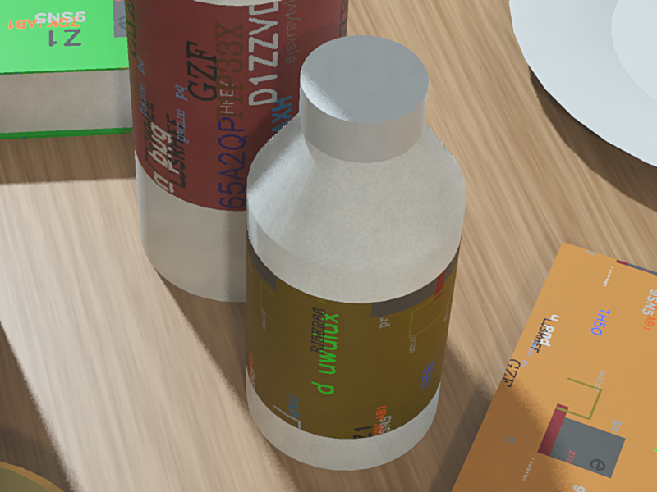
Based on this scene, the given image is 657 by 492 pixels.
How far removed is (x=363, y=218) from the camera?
1.347 feet

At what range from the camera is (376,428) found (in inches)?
18.30

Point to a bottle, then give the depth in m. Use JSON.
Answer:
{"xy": [351, 261], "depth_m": 0.414}

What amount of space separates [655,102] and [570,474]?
6.35 inches

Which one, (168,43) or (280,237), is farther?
(168,43)

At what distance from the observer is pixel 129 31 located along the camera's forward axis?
46.2 cm

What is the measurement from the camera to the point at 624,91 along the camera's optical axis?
0.570 meters

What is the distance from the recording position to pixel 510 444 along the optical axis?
468 mm

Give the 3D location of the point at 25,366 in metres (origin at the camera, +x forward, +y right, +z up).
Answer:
(0.497, -0.087, -0.034)

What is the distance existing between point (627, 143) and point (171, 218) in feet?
0.490

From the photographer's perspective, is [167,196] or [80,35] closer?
[167,196]

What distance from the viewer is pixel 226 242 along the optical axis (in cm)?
49.6

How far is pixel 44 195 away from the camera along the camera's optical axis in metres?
0.542

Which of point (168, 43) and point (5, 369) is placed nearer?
point (168, 43)

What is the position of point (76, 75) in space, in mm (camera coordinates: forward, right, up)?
(542, -79, 53)

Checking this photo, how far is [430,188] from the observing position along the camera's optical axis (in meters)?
0.417

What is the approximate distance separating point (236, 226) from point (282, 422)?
0.192ft

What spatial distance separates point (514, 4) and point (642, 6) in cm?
5.0
